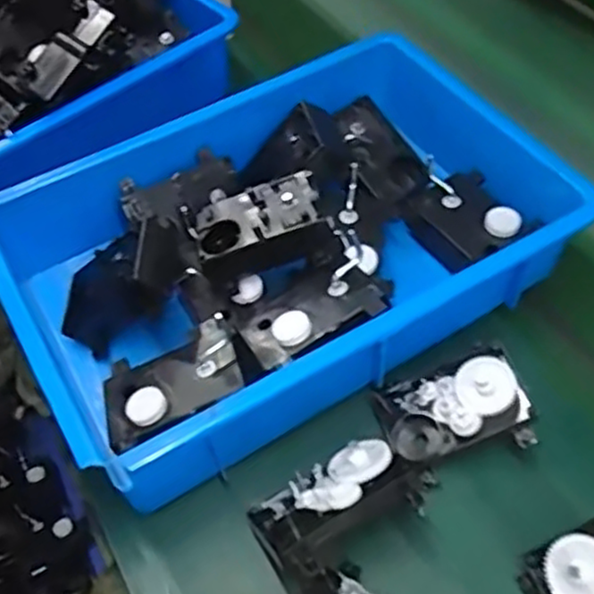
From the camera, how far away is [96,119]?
0.64 metres

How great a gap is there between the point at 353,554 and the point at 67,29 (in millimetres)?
487

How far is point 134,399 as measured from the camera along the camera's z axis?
1.591ft

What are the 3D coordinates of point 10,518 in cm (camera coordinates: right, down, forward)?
(-42.4, 32.6, 105.8)

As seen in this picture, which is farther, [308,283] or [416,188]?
[416,188]

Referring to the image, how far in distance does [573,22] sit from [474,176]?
1.505 feet

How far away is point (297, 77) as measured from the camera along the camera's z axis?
2.034 feet

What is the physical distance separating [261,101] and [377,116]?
106 millimetres

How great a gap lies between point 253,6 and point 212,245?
58.7 cm

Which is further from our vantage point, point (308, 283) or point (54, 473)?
point (54, 473)

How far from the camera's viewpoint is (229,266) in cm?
53.0

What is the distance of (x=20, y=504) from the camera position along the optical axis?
42.17 inches

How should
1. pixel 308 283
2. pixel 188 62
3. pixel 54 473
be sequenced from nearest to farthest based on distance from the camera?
pixel 308 283 < pixel 188 62 < pixel 54 473

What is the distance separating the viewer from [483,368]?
1.623ft

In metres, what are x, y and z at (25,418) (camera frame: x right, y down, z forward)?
(-0.447, 0.199, 1.168)

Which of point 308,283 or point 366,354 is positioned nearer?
point 366,354

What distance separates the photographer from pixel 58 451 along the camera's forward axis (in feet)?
3.78

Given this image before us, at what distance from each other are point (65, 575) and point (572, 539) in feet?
2.63

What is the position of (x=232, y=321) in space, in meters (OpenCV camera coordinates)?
(-0.049, 0.018, 0.539)

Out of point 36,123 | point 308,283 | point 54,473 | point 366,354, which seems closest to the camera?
point 366,354

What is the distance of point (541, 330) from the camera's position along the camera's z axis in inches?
22.51

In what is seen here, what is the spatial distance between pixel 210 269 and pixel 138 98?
220mm

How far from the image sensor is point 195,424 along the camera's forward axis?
0.43 meters
